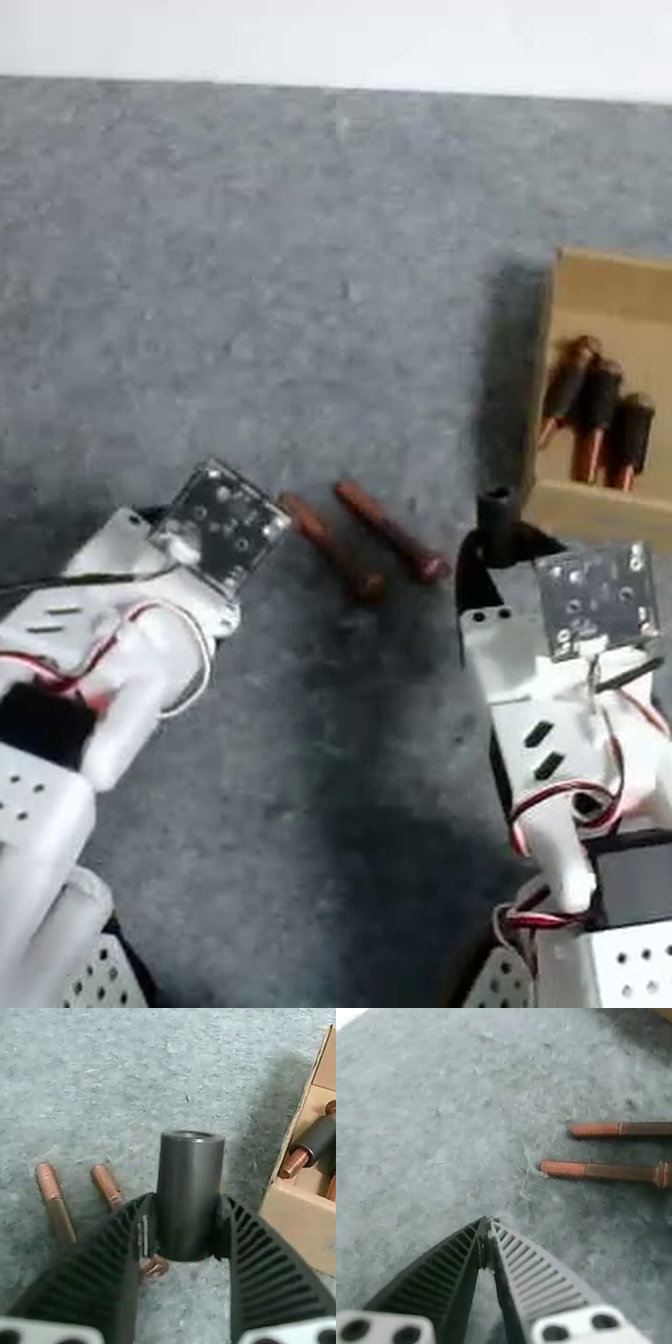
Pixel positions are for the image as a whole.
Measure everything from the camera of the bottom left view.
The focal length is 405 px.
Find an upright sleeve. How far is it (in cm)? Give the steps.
Pixel: (189, 1176)
Opposite edges: (157, 1193), (219, 1198)
Size in the image = sqrt((219 - 157)^2 + (1198 - 1193)^2) = 62 px
True size: about 1.9 cm
Distance = focal length * true size / size in the image = 405 * 1.9 / 62 = 12.4 cm
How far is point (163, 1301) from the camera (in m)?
0.185
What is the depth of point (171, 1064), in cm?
31.0
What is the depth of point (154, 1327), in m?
0.177
